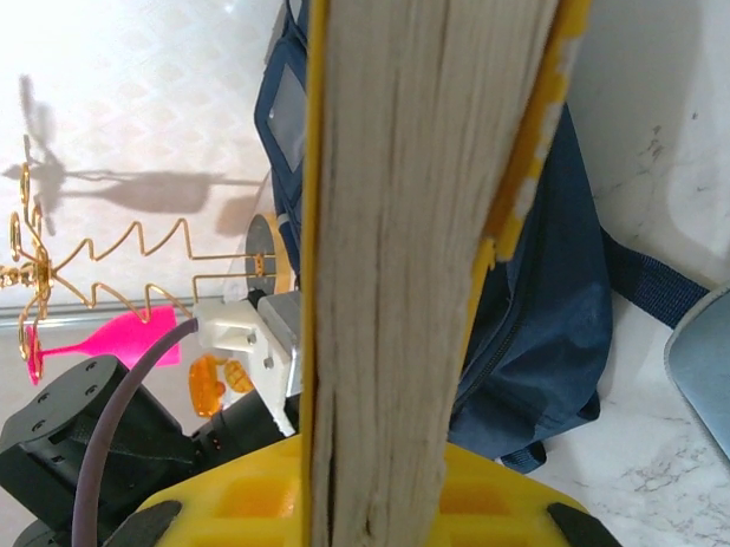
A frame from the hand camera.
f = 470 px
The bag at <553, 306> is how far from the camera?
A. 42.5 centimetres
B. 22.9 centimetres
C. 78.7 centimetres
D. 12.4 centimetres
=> B
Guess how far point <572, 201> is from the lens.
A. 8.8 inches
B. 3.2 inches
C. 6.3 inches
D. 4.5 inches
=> A
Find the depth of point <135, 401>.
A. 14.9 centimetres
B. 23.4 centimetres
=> B
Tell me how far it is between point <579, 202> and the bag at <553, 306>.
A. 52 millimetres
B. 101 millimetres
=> A
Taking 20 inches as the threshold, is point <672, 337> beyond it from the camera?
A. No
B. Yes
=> A
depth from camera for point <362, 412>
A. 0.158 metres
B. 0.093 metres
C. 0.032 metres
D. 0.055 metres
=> D
